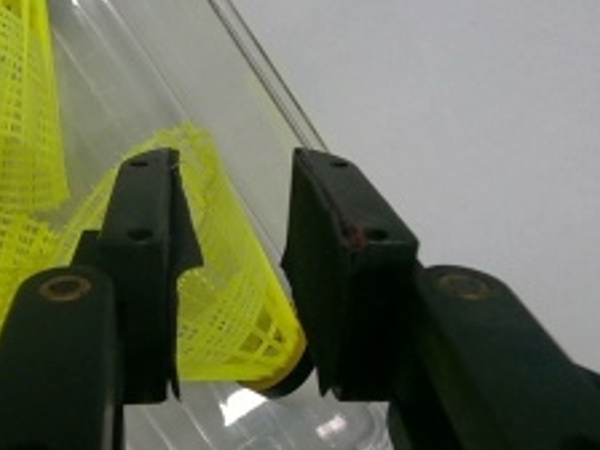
<question>Check whether the spot at (73, 159) lies at a greater depth than the spot at (373, 239).</question>
<answer>Yes</answer>
<question>How far back from the lens is the spot at (344, 237)? (Unit: meters)</question>
<answer>About 0.084 m</answer>
<question>Need depth of the spot at (571, 333) from the camera. (Unit: meters)</question>
<answer>About 0.214 m</answer>
<question>does the camera sit more than 0.059 m from the spot at (494, 328)</question>
<answer>Yes</answer>
<question>The spot at (164, 25) vs the spot at (41, 41): is the first one nearer the camera?</question>
<answer>No</answer>
<question>How far is the spot at (41, 41) from the spot at (73, 159)? (Unit: meters)</question>
<answer>About 0.039 m</answer>
<question>Compute the norm of the vector from the spot at (494, 328) to the spot at (373, 239). (Unit: meters)</question>
<answer>About 0.019 m</answer>
